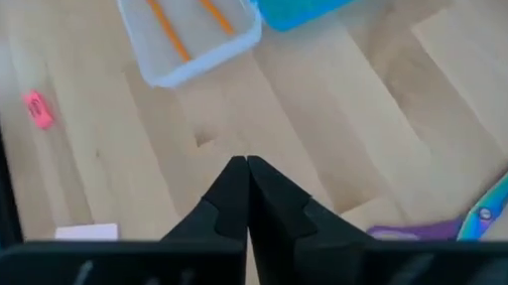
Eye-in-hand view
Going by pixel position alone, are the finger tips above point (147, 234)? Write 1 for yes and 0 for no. 1
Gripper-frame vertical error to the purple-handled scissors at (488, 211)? down 102 millimetres
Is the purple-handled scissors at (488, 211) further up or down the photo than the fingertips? down
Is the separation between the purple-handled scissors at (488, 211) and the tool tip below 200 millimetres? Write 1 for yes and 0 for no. 0
